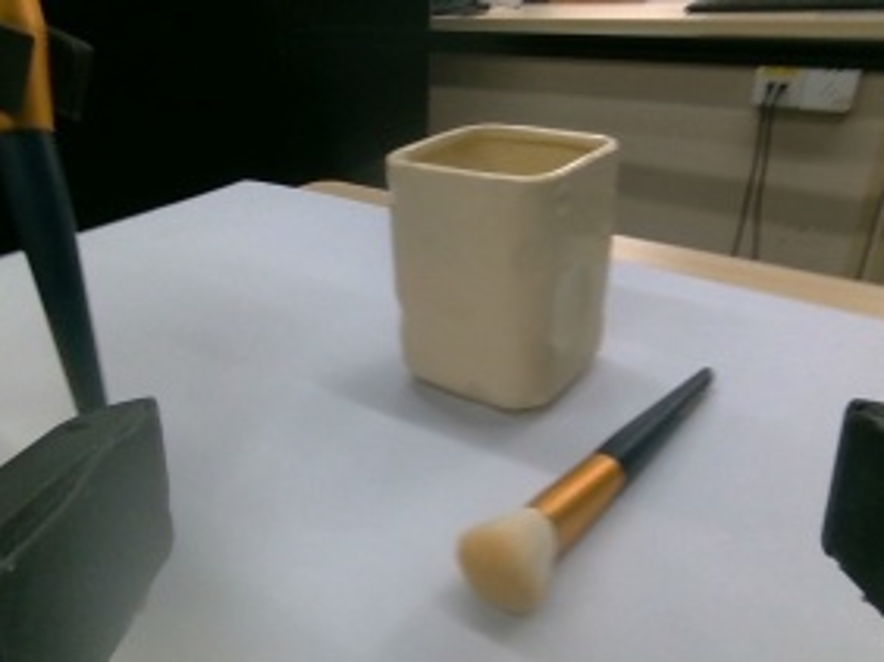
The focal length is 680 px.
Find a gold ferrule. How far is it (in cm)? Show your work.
Pixel: (575, 497)
Endpoints: (561, 482), (597, 517)
Size in pixels = √((597 - 561)² + (517 - 482)²) = 50 px
Actual size ≈ 1.8 cm
Distance = focal length · actual size / size in pixels = 680 · 1.8 / 50 = 24.5 cm
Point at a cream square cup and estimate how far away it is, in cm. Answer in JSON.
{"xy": [503, 189], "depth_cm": 25.3}
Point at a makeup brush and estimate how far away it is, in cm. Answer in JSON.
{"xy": [512, 550], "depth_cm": 20.3}
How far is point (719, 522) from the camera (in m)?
0.24
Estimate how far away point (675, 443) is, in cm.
28.6
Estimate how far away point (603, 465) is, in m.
0.25
